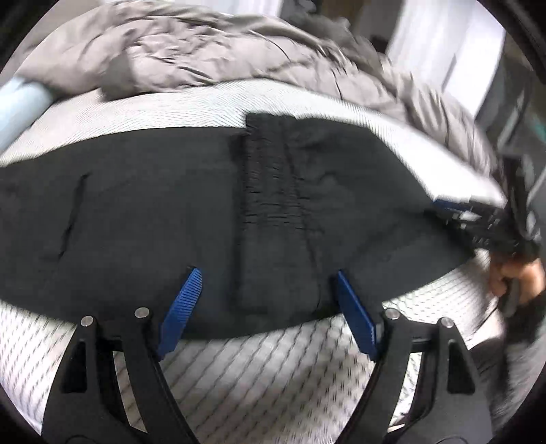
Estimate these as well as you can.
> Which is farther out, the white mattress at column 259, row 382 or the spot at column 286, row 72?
The spot at column 286, row 72.
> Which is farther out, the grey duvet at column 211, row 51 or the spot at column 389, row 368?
The grey duvet at column 211, row 51.
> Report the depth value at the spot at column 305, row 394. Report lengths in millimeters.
90 mm.
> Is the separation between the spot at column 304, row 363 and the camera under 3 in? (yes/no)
No.
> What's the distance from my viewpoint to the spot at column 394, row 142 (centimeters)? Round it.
47 cm.
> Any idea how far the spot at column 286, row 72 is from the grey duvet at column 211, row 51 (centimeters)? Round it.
25 cm.
